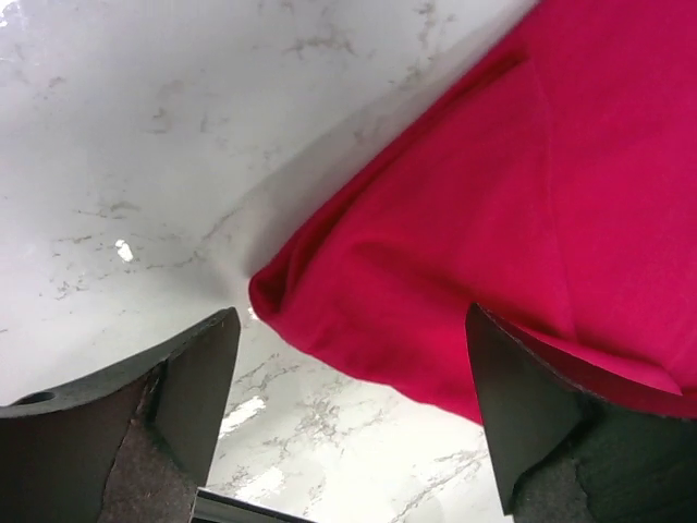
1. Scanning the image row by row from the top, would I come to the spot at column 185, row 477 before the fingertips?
no
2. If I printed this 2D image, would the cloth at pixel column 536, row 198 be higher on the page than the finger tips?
yes
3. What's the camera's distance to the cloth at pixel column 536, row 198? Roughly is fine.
17 cm
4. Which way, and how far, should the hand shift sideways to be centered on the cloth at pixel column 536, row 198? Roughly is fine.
right by 8 cm
